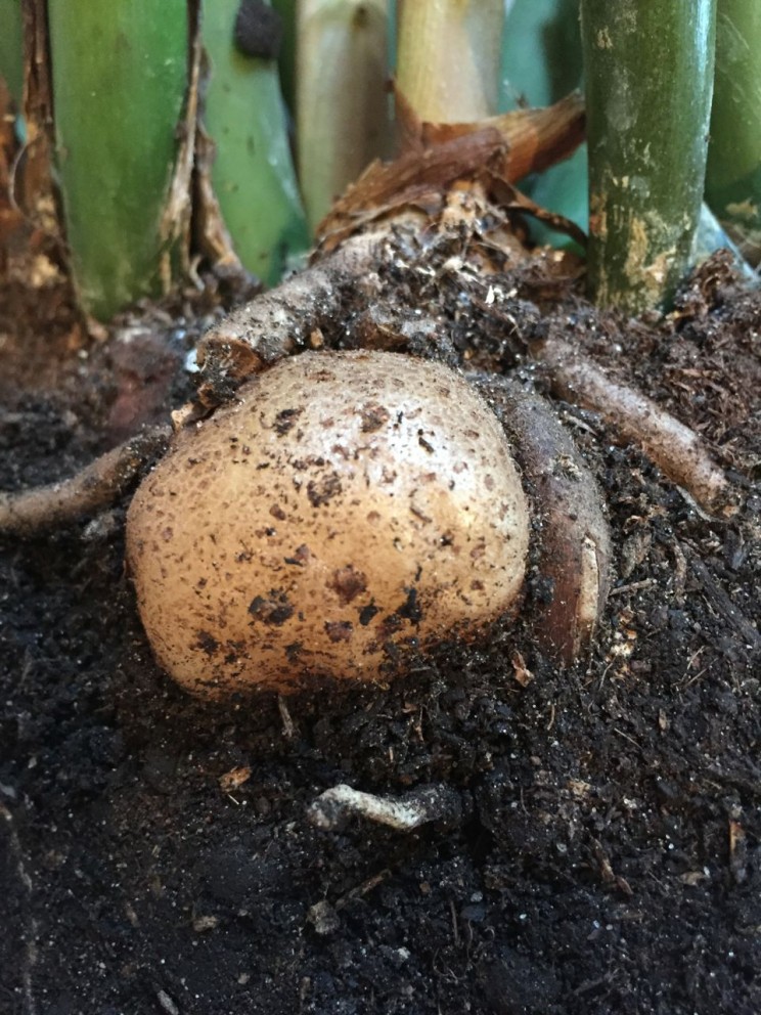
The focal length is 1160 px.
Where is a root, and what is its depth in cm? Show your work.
Location: (556, 518)
Opposite edges: (518, 383), (587, 645)
Size in the image = √((587 − 518)² + (645 − 383)²) = 271 px
Physical size ≈ 4.1 cm
Depth = focal length × physical size / size in the image = 1160 × 4.1 / 271 = 17.5 cm
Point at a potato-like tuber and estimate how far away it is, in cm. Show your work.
Location: (326, 524)
Opposite edges: (139, 604), (507, 450)
Size in the image = √((507 − 139)² + (604 − 450)²) = 399 px
Physical size ≈ 5.7 cm
Depth = focal length × physical size / size in the image = 1160 × 5.7 / 399 = 16.6 cm
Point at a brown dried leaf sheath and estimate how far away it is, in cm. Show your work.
Location: (458, 162)
Opposite edges: (317, 229), (583, 121)
Size in the image = √((583 − 317)² + (229 − 121)²) = 287 px
Physical size ≈ 5.5 cm
Depth = focal length × physical size / size in the image = 1160 × 5.5 / 287 = 22.2 cm
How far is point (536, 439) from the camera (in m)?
0.180
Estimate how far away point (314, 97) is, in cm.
25.0
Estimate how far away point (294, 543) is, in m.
0.162
